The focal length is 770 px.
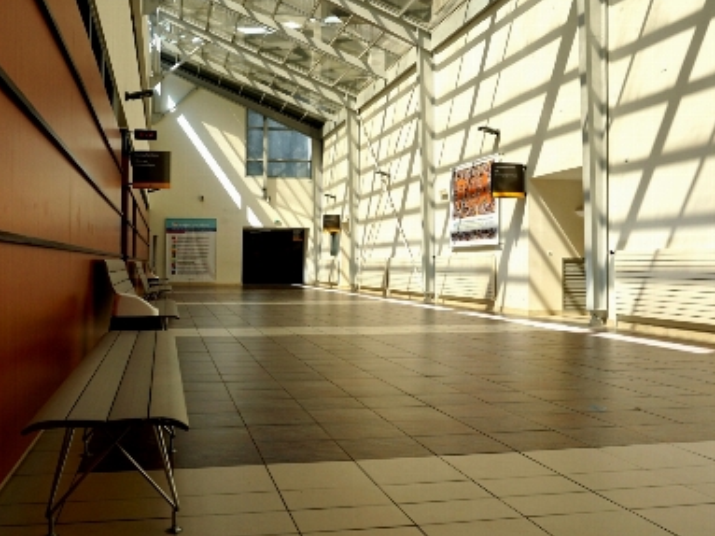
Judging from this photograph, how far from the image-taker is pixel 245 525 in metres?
2.35

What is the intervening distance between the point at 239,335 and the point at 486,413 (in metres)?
4.55

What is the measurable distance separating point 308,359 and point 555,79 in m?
6.51

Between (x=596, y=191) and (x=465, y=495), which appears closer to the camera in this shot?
(x=465, y=495)

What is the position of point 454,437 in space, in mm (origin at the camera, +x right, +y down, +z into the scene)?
(446, 786, 3602)

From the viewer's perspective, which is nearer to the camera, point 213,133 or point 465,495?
point 465,495

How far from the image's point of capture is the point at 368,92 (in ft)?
67.1

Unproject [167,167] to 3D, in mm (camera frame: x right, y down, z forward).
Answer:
(-2986, -1580, 11814)

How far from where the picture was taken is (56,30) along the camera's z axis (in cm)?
379

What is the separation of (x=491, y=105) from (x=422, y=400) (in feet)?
30.4

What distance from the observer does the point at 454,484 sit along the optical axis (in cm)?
284

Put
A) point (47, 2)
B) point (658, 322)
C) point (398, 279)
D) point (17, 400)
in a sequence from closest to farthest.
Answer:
point (17, 400) < point (47, 2) < point (658, 322) < point (398, 279)

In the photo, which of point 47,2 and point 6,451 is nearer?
point 6,451

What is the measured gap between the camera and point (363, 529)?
235cm

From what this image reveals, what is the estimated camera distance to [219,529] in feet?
7.56

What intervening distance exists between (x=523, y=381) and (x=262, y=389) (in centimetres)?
178

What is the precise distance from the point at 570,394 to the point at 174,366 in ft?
8.56

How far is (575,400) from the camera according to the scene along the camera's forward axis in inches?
181

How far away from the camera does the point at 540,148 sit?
37.3 ft

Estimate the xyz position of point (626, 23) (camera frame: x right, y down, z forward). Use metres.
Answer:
(3.23, -2.95, 9.35)

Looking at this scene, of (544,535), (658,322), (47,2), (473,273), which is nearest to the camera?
(544,535)

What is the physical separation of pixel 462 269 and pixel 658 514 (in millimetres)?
11546

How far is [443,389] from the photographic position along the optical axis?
4.96 metres
